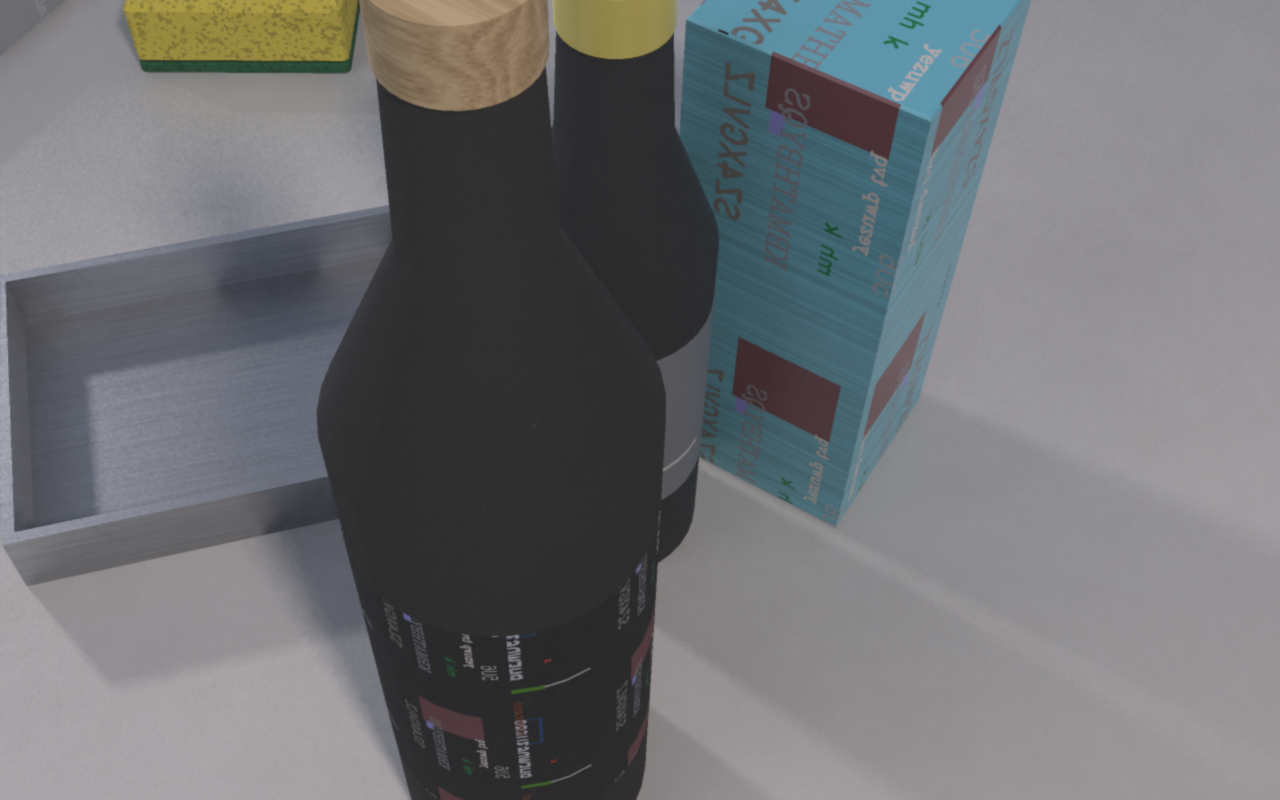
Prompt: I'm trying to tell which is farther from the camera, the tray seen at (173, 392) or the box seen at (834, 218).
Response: tray

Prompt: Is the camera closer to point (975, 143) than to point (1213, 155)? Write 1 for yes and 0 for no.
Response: 1

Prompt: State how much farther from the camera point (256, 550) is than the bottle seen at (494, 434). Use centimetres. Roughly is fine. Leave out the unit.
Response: 23

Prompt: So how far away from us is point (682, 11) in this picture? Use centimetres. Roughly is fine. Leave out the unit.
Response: 70

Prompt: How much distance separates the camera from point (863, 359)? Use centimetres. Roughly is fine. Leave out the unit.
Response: 46

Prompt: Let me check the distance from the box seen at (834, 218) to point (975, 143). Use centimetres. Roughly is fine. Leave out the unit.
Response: 5

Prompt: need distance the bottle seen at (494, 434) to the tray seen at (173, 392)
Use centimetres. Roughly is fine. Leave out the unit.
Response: 30

